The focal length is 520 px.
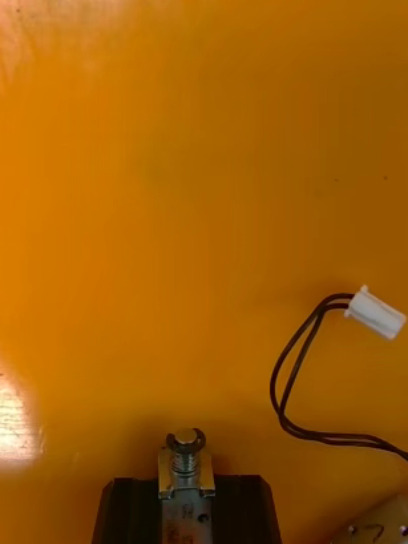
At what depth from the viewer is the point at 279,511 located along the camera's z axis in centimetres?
10.9

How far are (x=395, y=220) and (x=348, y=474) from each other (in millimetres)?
53

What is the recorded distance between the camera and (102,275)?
84 mm

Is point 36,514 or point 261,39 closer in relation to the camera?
point 261,39

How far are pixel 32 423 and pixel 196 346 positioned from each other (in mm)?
34

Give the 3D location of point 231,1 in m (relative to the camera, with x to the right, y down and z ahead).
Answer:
(0.004, -0.036, 0.068)

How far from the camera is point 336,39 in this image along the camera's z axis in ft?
0.231

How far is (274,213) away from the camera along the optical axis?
0.265 feet

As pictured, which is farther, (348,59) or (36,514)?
(36,514)

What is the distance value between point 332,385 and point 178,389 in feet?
0.091

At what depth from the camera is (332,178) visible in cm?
7.9

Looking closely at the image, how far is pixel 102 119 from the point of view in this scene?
7.3 cm

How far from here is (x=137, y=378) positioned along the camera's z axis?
0.304 ft

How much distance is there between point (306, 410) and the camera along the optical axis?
3.85 inches

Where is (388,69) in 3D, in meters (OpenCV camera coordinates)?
(0.026, -0.028, 0.073)

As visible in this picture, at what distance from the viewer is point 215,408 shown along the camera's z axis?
0.316 ft

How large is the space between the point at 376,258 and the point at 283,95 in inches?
1.21

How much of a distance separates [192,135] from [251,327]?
0.034 metres

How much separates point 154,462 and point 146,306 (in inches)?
1.33

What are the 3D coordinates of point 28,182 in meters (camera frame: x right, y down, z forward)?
(-0.026, -0.013, 0.077)

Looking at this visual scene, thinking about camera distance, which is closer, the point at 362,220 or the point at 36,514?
the point at 362,220
